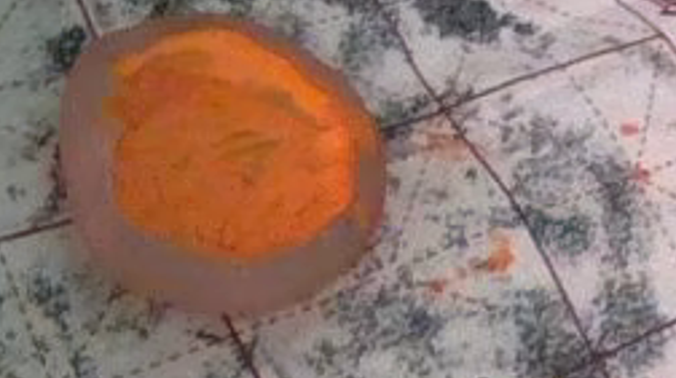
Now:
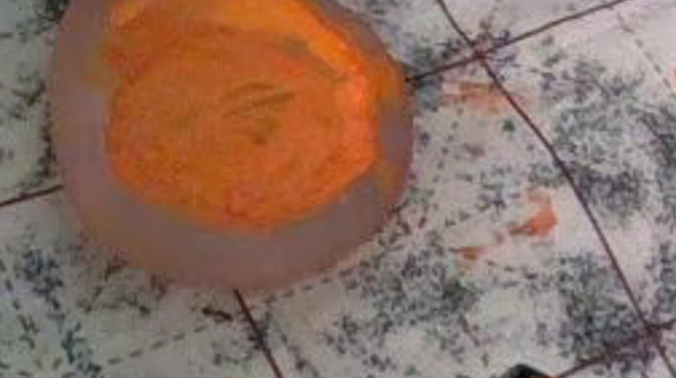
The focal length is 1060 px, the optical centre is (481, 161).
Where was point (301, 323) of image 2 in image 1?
[284, 346]
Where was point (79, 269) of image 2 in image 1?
[84, 295]
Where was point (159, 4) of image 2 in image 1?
[159, 58]
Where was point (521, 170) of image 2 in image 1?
[482, 212]
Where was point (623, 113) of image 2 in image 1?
[573, 163]
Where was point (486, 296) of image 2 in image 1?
[450, 324]
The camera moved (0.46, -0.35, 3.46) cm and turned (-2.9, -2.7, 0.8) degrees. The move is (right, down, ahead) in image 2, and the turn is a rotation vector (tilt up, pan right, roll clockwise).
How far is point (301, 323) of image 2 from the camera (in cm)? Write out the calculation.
Same point in image 1: (284, 346)
Lens distortion: small
Corrected for the turn = (284, 346) rotated by (2.9, 2.7, -0.8) degrees = (339, 292)
Parallax in x = 339 - 301 = 38 px
Pixels from centre = 339 - 481 = -142 px
Depth = (focal length * move right - pixels from centre * move ahead) / parallax = (1060 * 0.46 - (-142) * 3.46) / 38 = (487.6 - (-491.32)) / 38 = 978.92 / 38 = 25.8 cm
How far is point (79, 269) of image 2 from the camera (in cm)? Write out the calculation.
Same point in image 1: (84, 295)
Lens distortion: small
Corrected for the turn = (84, 295) rotated by (2.9, 2.7, -0.8) degrees = (143, 244)
Parallax in x = 143 - 79 = 64 px
Pixels from centre = 143 - 481 = -338 px
Depth = (focal length * move right - pixels from centre * move ahead) / parallax = (1060 * 0.46 - (-338) * 3.46) / 64 = (487.6 - (-1169.48)) / 64 = 1657.08 / 64 = 25.9 cm
